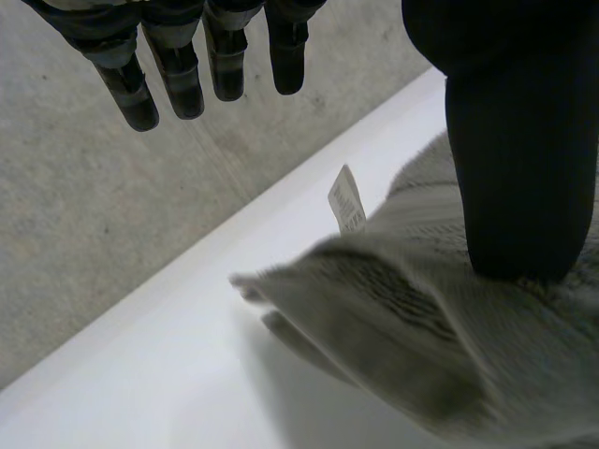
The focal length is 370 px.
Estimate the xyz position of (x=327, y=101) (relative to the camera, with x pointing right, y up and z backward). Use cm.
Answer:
(5.0, 23.6, -68.6)

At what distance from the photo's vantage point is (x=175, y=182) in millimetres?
596

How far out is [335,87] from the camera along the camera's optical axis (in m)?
0.689

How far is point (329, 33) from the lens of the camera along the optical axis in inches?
26.43

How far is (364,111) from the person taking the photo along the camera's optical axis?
719 millimetres

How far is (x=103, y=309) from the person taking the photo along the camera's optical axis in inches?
22.62

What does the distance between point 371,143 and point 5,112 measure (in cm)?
51.6

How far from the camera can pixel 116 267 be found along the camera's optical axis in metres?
0.576

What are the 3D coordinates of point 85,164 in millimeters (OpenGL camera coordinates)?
(-319, 94, -542)

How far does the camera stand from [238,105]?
0.621 metres

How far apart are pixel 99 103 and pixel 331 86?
39.3 centimetres

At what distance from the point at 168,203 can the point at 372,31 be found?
1.646 ft

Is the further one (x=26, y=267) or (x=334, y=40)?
(x=334, y=40)

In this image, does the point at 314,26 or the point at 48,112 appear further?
the point at 314,26

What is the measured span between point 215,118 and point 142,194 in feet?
0.561

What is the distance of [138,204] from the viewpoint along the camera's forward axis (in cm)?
57.8
